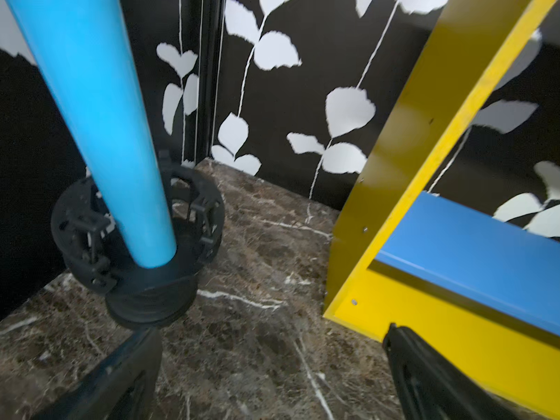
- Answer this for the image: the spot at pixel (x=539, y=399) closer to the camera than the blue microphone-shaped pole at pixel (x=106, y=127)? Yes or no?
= no
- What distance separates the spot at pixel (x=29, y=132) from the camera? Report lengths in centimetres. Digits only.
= 24.9
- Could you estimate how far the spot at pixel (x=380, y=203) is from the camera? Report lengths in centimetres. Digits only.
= 27.6
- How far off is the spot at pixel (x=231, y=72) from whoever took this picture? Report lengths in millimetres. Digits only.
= 493
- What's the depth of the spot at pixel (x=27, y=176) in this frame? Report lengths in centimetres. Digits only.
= 25.8
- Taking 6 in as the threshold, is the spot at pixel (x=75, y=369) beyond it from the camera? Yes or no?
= yes
